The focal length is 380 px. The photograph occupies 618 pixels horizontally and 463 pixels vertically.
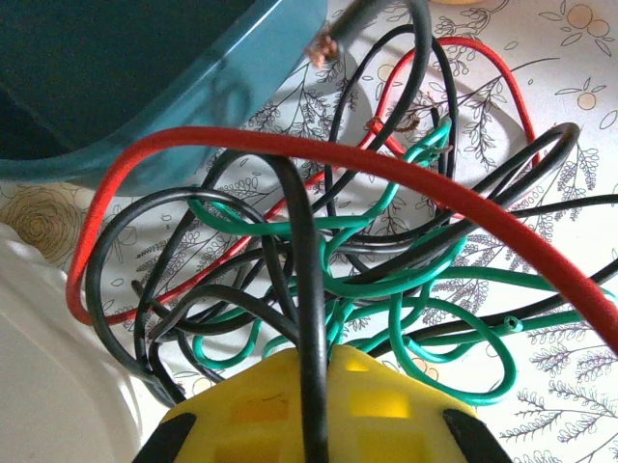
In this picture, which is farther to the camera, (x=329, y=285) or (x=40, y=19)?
(x=40, y=19)

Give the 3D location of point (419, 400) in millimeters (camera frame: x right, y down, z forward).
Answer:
(19, 30, 66)

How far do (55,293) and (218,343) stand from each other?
0.244 feet

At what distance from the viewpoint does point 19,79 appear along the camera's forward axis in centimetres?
17.7

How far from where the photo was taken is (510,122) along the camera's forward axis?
6.53 inches

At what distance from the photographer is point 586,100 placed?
0.545 ft

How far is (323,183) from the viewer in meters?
0.17

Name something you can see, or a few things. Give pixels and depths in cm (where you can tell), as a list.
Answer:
- black strand [311, 319]
- cables [366, 287]
- worktop [570, 68]: 16.9 cm
- teal tray [146, 78]: 17.4 cm

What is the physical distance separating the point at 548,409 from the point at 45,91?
10.19 inches

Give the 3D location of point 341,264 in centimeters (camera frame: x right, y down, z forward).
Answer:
(1.2, 1.4, 15.9)

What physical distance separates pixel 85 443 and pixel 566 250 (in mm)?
213

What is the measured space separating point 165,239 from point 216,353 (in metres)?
0.05

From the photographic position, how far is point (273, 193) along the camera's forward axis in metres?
0.17

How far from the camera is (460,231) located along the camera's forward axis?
9.7 cm

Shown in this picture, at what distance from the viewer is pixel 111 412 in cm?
15.2

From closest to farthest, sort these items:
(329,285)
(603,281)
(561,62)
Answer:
(329,285)
(603,281)
(561,62)

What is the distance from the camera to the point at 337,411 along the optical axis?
0.06 metres

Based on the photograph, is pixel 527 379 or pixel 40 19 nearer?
pixel 527 379
